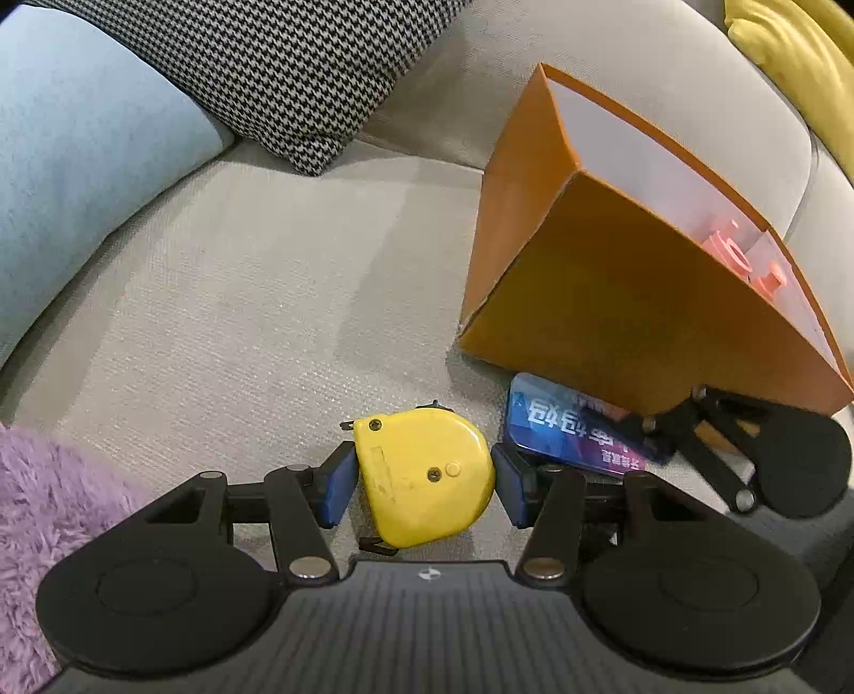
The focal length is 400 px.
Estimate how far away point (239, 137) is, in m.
0.256
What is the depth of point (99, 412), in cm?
13.6
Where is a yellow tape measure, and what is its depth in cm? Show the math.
Location: (421, 480)
Edges: (364, 490), (489, 451)
Apparent span = sqrt((489 - 364)^2 + (490 - 451)^2) = 131 px
Real span ≈ 4.3 cm
Distance = focal length * real span / apparent span = 400 * 4.3 / 131 = 13.1 cm
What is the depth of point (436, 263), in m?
0.238
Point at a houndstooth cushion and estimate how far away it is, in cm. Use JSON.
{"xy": [276, 69], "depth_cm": 20.2}
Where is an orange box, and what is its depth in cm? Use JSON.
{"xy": [613, 298], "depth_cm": 14.8}
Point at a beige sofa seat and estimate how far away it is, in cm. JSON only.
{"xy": [257, 298], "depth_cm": 19.0}
